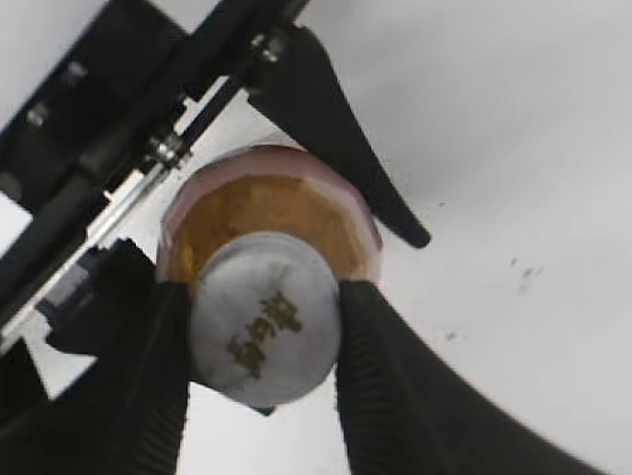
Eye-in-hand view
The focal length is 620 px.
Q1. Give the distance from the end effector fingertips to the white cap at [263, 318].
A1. 17 mm

